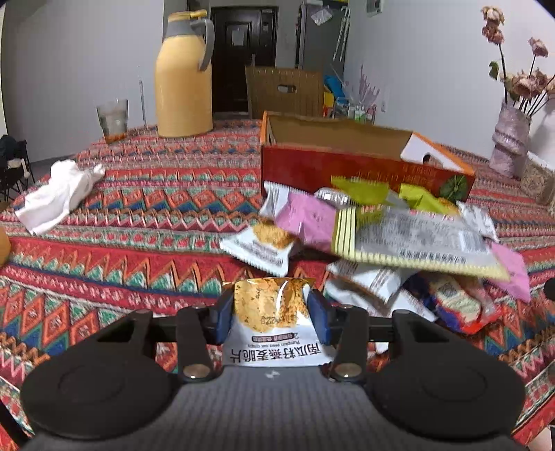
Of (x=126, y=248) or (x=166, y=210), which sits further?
(x=166, y=210)

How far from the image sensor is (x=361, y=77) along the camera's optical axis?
2083 millimetres

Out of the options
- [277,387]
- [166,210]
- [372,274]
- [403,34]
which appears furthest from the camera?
[403,34]

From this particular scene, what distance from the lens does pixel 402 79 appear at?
1.405 m

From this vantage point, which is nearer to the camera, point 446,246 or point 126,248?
point 446,246

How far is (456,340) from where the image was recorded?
6.6cm

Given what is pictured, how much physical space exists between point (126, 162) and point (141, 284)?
1.094 feet

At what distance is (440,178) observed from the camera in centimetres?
30.6

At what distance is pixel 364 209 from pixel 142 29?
9.648 ft

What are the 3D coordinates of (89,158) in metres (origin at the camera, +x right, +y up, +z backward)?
(-0.417, 0.168, -0.463)

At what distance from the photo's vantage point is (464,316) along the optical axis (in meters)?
0.147

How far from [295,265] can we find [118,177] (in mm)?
335

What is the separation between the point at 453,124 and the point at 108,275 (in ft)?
4.735

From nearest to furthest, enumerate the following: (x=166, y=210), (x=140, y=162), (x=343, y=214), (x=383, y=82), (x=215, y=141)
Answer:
(x=343, y=214), (x=166, y=210), (x=140, y=162), (x=215, y=141), (x=383, y=82)

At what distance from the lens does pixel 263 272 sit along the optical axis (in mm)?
224

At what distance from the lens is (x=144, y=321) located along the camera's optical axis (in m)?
0.085

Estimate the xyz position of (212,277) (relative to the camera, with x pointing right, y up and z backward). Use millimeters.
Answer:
(-52, -38, -216)

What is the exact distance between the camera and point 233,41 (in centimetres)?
364.5

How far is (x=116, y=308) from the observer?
6.91 inches

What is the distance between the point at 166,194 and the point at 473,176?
0.453 metres

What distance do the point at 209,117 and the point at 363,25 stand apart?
2412 mm

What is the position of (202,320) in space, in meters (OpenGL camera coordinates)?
(-0.030, -0.037, -0.101)
